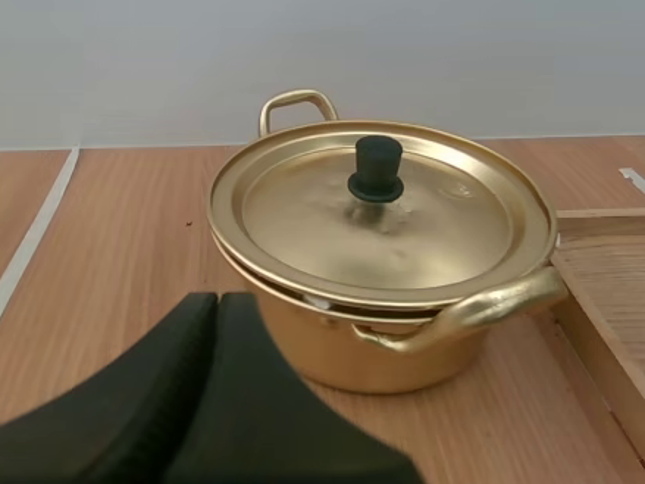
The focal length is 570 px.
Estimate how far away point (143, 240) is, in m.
0.38
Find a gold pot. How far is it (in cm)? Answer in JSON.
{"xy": [384, 242], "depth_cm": 25.5}
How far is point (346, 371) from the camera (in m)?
0.26
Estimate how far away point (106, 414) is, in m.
0.07
